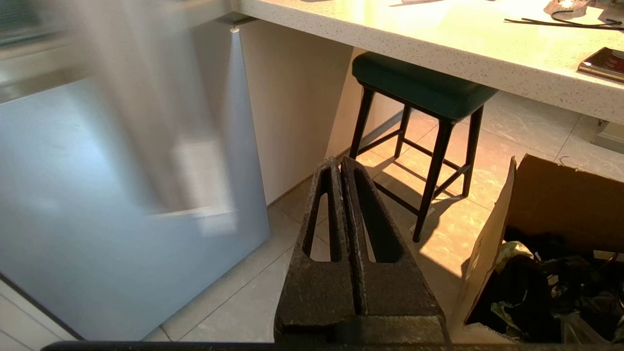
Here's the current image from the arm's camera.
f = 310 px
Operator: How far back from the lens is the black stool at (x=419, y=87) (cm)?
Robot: About 88.0 cm.
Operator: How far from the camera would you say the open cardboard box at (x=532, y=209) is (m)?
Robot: About 1.016 m.
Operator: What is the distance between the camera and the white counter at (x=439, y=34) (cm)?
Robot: About 48.7 cm.
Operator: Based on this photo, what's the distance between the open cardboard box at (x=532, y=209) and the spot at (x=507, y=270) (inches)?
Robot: About 9.9 in.
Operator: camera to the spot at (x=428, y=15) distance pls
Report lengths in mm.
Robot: About 566 mm.
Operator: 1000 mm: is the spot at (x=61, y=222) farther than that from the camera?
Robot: No.
